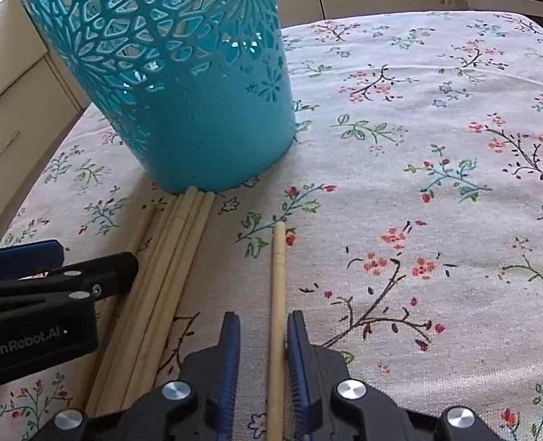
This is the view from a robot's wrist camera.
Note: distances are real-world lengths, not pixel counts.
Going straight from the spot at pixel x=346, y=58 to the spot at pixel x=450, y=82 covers 9.0 cm.
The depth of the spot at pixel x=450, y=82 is 20.7 cm.
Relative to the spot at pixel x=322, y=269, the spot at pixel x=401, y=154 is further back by 3.3 cm.
